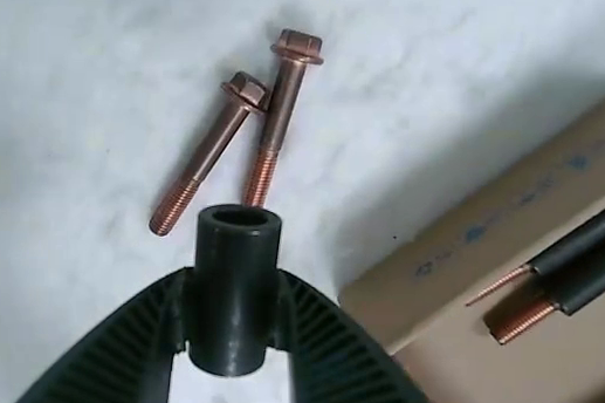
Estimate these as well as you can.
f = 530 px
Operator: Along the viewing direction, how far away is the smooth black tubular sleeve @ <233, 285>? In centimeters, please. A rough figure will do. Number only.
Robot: 12
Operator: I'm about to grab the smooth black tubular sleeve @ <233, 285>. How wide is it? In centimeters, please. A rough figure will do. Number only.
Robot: 2
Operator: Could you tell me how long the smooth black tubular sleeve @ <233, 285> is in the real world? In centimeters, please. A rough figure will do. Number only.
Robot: 4
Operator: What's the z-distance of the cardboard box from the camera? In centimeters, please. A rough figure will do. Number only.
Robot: 25
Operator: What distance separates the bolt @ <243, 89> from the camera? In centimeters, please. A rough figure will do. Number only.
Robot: 19
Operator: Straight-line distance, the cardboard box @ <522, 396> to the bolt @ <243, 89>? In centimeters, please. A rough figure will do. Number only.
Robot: 20
